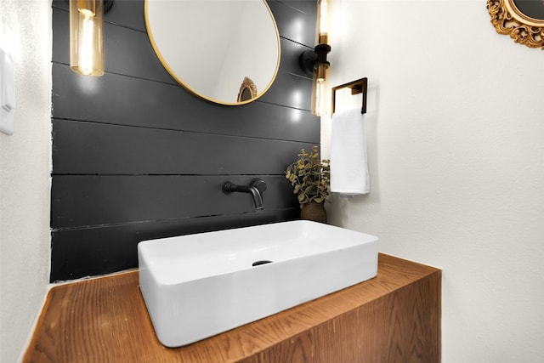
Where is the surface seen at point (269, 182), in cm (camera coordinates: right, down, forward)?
(-1, 0, 121)

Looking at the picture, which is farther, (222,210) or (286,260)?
(222,210)

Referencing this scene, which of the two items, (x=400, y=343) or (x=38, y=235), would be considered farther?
(x=400, y=343)

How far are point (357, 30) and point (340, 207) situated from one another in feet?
2.73

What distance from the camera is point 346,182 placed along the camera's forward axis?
113cm

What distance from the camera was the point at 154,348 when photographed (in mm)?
507

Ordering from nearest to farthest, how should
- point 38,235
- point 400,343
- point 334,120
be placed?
point 38,235
point 400,343
point 334,120

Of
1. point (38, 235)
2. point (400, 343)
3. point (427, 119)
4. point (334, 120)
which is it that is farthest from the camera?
point (334, 120)

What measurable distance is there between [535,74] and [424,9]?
446 millimetres

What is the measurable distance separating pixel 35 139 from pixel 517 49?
1295mm

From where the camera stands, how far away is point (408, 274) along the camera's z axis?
875mm

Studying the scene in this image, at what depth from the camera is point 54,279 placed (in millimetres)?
781

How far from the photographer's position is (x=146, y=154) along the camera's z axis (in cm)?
92

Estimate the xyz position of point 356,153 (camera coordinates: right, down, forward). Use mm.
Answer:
(362, -120, 1100)

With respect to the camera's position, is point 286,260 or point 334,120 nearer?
point 286,260

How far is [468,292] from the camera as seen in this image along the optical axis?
2.78 feet

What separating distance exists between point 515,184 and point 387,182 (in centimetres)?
40

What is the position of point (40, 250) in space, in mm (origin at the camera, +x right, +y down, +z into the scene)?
(-584, 174, 648)

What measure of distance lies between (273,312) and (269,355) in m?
0.12

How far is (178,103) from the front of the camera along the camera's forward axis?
3.22 ft

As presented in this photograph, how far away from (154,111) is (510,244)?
4.03 feet

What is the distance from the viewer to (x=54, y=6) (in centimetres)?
78

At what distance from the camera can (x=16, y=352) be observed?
0.43 m
